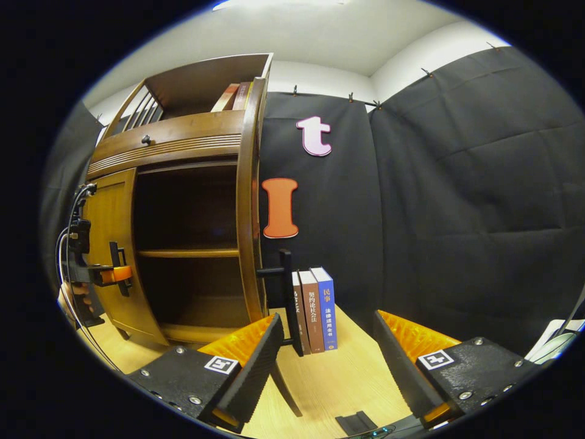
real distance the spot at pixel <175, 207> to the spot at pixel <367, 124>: 1.26 m
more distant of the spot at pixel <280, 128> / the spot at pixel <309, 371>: the spot at pixel <280, 128>
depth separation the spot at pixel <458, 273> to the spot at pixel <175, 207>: 0.23 m
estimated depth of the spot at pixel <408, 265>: 0.81 m
